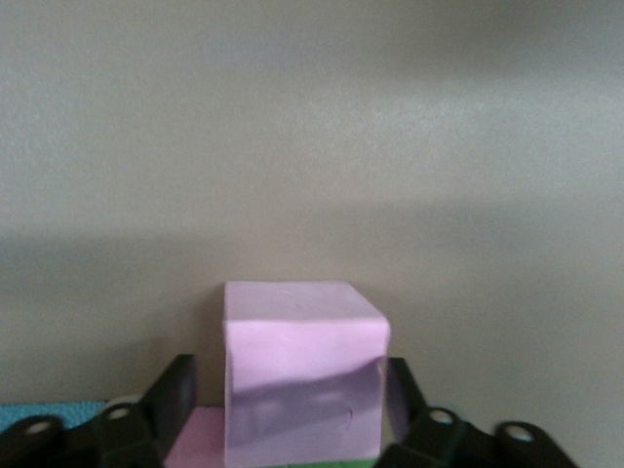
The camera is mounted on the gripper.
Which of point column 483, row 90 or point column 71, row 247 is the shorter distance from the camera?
Point column 71, row 247

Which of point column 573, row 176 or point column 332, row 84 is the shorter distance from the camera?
Point column 332, row 84

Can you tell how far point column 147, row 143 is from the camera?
17 cm

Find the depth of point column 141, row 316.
18 cm

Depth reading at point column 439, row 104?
20 cm

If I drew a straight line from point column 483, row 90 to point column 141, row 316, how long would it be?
21 cm

